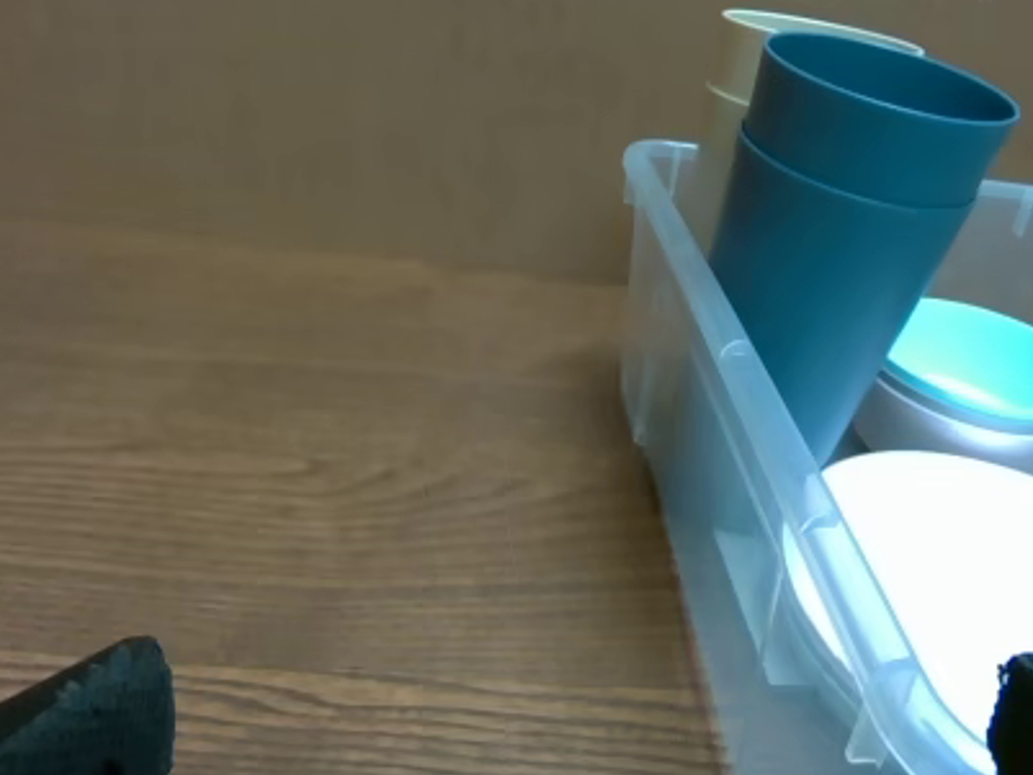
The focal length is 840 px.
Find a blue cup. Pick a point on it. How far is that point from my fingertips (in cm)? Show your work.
Where the fingertips would meet: at (582, 682), depth ≈ 9.5 cm
Blue cup: at (887, 124), depth ≈ 25.6 cm
Ahead = object depth − fingertip depth = 25.6 − 9.5 = 16.1 cm
Right of the fingertips ≈ 9.2 cm
Down from the fingertips ≈ -11.4 cm
Total distance = √(ahead² + right² + down²) = √(16.1² + 9.2² + (-11.4)²) = 21.8 cm
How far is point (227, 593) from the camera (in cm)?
31.6
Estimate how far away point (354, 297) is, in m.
0.541
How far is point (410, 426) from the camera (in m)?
0.427
